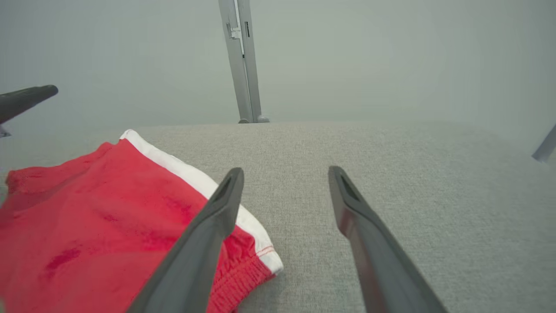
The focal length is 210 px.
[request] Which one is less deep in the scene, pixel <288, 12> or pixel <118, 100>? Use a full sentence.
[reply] Weighing pixel <288, 12> against pixel <118, 100> for camera distance, the nearer is pixel <288, 12>.
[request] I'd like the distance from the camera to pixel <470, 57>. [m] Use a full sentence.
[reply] From the viewpoint of this photo, pixel <470, 57> is 0.540 m away.
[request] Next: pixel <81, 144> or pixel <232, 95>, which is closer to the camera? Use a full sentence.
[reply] Pixel <81, 144> and pixel <232, 95> differ in depth, and the closer of them is pixel <81, 144>.
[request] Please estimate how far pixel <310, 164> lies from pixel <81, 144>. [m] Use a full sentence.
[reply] A straight line from pixel <310, 164> to pixel <81, 144> would be 0.374 m long.
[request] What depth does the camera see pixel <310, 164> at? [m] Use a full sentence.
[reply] The camera is separated from pixel <310, 164> by 0.261 m.
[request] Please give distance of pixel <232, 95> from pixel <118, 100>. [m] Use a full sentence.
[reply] The straight-line distance between pixel <232, 95> and pixel <118, 100> is 0.375 m.
